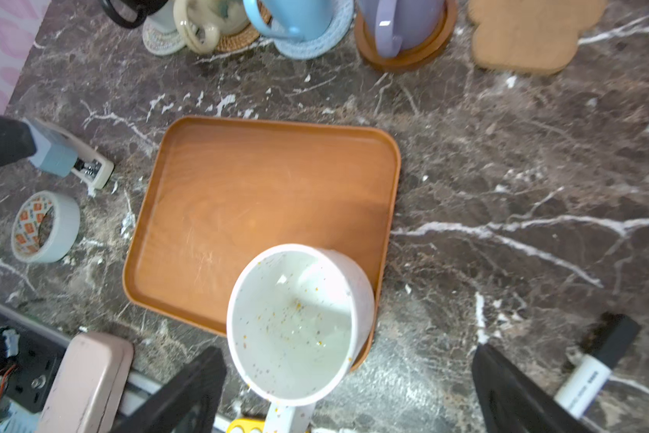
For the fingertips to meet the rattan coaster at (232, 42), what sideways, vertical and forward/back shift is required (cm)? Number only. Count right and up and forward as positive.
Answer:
[-15.0, +12.1, +34.9]
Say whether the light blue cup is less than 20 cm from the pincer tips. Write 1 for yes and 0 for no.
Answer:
0
